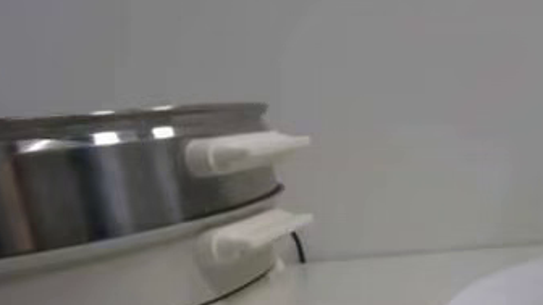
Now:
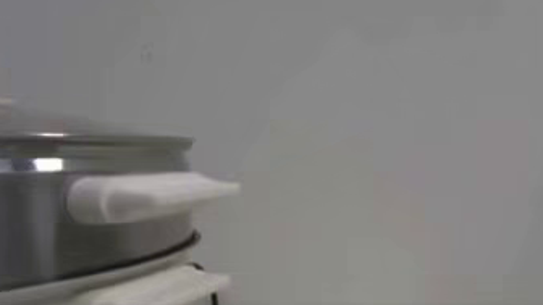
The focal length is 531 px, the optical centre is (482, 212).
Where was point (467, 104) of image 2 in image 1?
[506, 47]
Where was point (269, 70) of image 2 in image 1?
[321, 38]
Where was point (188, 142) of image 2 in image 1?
[263, 106]
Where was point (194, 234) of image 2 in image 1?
[279, 185]
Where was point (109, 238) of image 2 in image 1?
[217, 187]
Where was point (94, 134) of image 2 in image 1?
[193, 104]
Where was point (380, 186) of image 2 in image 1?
[433, 135]
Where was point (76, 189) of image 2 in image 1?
[190, 149]
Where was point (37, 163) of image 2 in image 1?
[155, 132]
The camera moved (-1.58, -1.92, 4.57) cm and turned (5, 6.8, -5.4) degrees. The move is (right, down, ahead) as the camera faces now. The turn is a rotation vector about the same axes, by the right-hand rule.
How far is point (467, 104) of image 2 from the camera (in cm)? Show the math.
In image 1: (506, 47)
Lens distortion: small
Corrected for the turn = (506, 47) rotated by (-5, -6.8, 5.4) degrees = (456, 97)
Disparity in x = 456 − 467 = -11 px
Pixels from centre = 456 − 482 = -26 px
Depth = (focal length × move right − pixels from centre × move ahead) ÷ disparity = (531 × (-1.58) − (-26) × 4.57) ÷ (-11) = (-838.98 − (-118.82)) ÷ (-11) = -720.16 ÷ (-11) = 65.5 cm
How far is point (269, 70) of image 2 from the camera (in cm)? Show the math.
In image 1: (321, 38)
Lens distortion: small
Corrected for the turn = (321, 38) rotated by (-5, -6.8, 5.4) degrees = (270, 64)
Disparity in y = 64 − 70 = -6 px, too small to triangulate
Depth ≈ 64.3 cm
